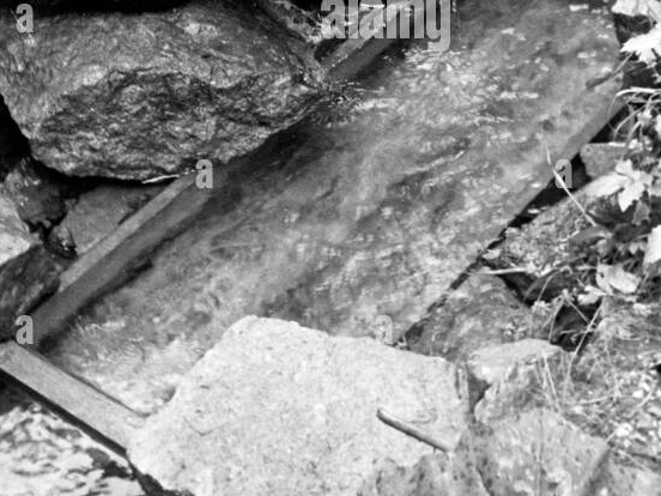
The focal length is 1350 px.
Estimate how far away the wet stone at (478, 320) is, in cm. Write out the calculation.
Edge pixels: (412, 351), (496, 274)
Real span: about 28.0 cm
Span in pixels = sqrt((496 - 412)^2 + (351 - 274)^2) = 114 px
Distance = focal length * real span / span in pixels = 1350 * 28.0 / 114 = 331.6 cm
